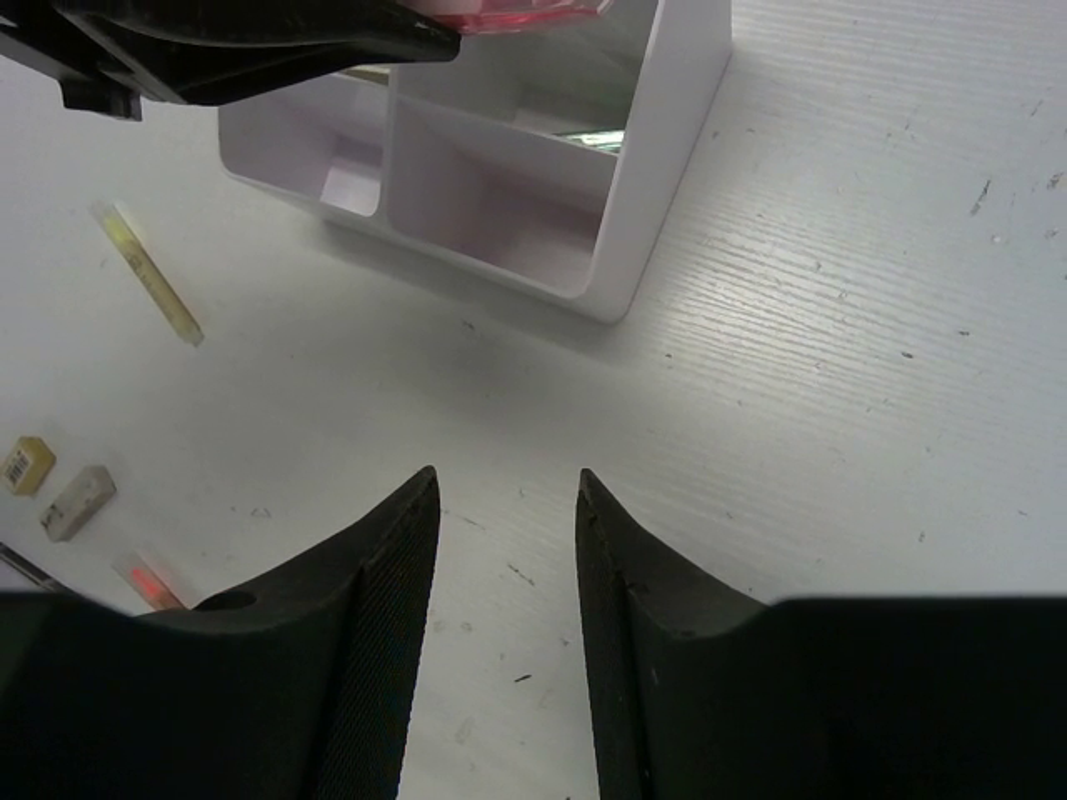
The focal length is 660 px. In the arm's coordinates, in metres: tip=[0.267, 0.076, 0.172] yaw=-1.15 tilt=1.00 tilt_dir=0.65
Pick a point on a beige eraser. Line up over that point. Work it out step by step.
Beige eraser: pixel (27, 465)
Where the gripper would land: (634, 471)
Gap right in the picture ≈ -0.387 m
Gap up in the picture ≈ -0.004 m
Picture right, in the arm's axes = (cos(yaw), sin(yaw)) = (cos(-1.15), sin(-1.15)) = (0.408, -0.913)
Picture up, in the arm's axes = (-sin(yaw), cos(yaw)) = (0.913, 0.408)
Move = gap right · picture right + gap up · picture up = -0.387 · (0.408, -0.913) + (-0.004) · (0.913, 0.408) = (-0.162, 0.352) m
Goal = tip + move = (0.267, 0.076) + (-0.162, 0.352) = (0.105, 0.428) m
Distance to move = √((-0.162)² + 0.352²) = 0.387 m
Lined up before the move (within 0.02 m)? 0.387 ≥ 0.02, so no
